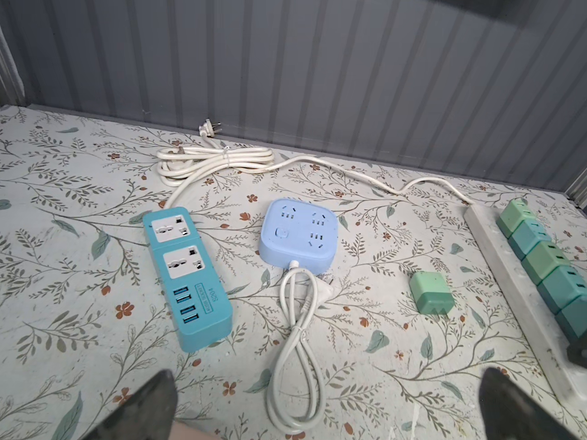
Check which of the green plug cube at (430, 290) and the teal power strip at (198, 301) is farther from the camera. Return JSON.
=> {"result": "green plug cube"}
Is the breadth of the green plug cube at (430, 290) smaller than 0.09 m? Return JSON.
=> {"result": true}
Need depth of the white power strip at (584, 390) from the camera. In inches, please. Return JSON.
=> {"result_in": 13.0}
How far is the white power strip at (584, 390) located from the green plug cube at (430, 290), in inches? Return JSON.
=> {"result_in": 7.2}
